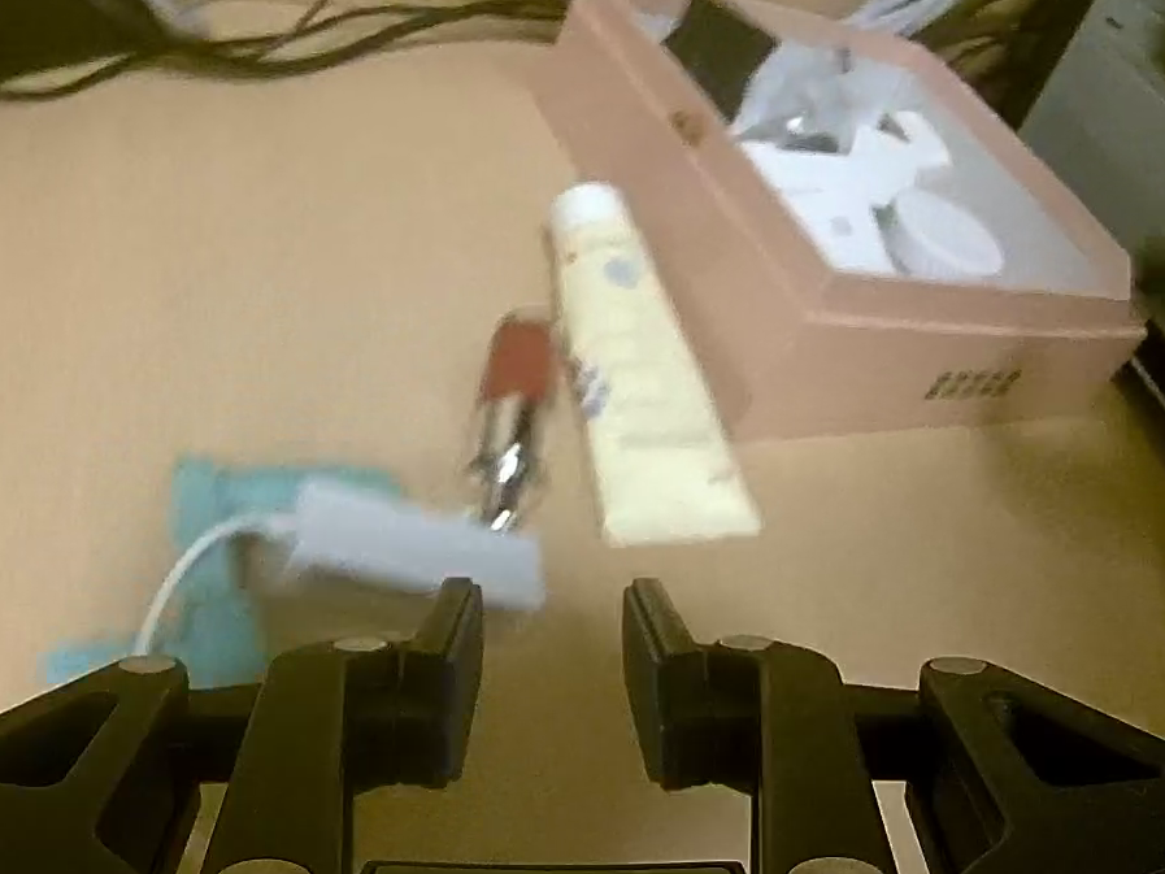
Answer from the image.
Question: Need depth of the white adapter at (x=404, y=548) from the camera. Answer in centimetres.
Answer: 21.0 centimetres.

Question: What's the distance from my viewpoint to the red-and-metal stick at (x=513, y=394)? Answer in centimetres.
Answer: 26.7 centimetres or so.

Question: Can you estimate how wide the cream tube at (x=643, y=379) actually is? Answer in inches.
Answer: 1.6 inches or so.

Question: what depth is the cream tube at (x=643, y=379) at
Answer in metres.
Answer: That's 0.289 metres.

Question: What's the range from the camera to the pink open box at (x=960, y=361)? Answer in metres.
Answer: The camera is 0.320 metres from the pink open box at (x=960, y=361).

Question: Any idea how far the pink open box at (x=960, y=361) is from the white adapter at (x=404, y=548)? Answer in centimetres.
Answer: Around 21.1 centimetres.

